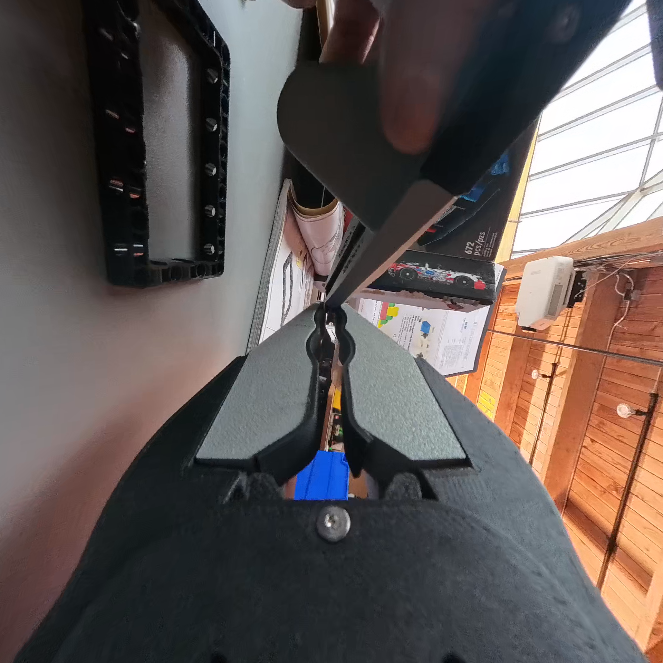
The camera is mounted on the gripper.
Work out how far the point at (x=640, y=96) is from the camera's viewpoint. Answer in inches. 144.3in.
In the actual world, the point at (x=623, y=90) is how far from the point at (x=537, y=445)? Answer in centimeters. 504.0cm.
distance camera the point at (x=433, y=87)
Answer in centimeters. 6.8cm.
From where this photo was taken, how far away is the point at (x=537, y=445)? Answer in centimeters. 374.4cm.
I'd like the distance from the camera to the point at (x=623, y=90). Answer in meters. 3.855m.
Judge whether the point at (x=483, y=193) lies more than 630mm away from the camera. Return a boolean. False
